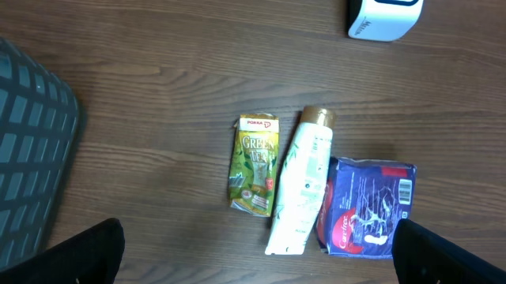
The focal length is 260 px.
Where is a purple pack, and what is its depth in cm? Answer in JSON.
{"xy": [368, 201], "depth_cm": 33.3}
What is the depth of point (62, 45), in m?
0.372
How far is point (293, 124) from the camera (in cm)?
39.4
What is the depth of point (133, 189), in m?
0.364
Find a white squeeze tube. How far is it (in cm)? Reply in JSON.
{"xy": [303, 178], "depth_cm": 35.0}
